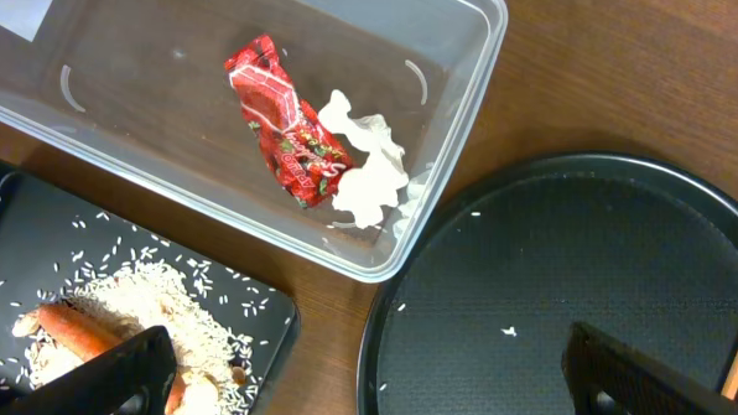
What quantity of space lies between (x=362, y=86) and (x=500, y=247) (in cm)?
17.1

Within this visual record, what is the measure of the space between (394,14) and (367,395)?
0.29 m

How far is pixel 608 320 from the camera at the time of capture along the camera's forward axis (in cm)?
32.2

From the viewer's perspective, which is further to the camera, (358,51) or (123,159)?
(358,51)

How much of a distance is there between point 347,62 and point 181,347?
0.846 ft

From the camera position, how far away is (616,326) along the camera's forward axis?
1.058ft

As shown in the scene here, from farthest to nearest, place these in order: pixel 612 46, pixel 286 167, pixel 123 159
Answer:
pixel 612 46 → pixel 286 167 → pixel 123 159

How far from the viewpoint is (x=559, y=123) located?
0.33 metres

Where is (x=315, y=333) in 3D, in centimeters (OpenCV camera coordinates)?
(-4.2, 9.9, 31.8)

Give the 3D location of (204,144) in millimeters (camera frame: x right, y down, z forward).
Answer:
(-130, -50, 319)

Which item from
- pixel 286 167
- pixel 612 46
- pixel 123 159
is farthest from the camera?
pixel 612 46

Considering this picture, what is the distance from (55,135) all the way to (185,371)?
18.8 cm

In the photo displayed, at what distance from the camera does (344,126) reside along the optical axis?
0.959 ft

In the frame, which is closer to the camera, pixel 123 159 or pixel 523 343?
pixel 123 159

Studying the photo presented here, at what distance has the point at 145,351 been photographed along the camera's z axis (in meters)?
0.09

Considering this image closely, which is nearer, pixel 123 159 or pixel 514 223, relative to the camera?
pixel 123 159

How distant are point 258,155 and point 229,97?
0.171 feet

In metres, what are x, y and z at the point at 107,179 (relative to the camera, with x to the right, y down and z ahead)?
(-0.206, -0.022, 0.315)

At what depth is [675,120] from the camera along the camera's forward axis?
0.33 meters

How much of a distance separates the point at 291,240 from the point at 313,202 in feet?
0.28

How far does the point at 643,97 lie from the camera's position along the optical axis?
1.093 feet

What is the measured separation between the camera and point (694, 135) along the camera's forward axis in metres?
0.33

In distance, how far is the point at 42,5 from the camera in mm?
293
